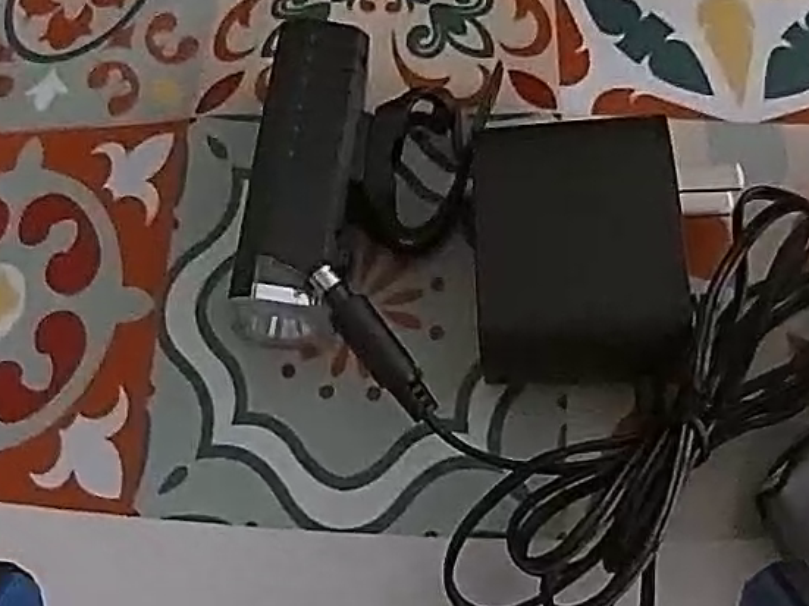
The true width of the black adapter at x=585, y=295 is 1.6 inches.
